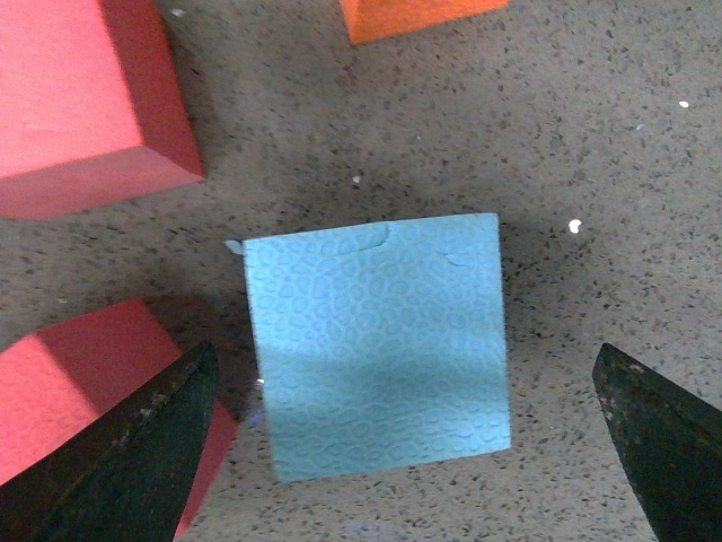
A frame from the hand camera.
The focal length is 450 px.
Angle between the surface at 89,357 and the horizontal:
83°
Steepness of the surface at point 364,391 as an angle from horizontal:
1°
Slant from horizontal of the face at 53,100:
1°
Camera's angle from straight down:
7°
